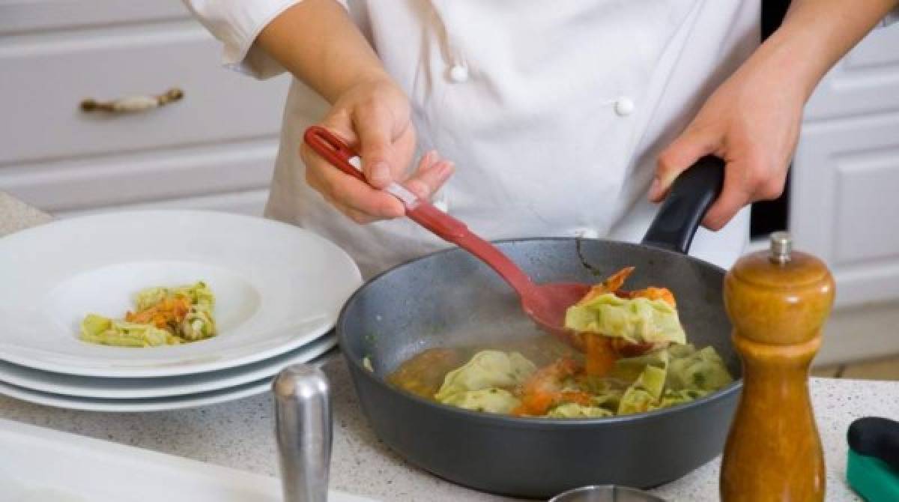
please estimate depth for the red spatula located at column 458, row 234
Roughly 1.492 m.
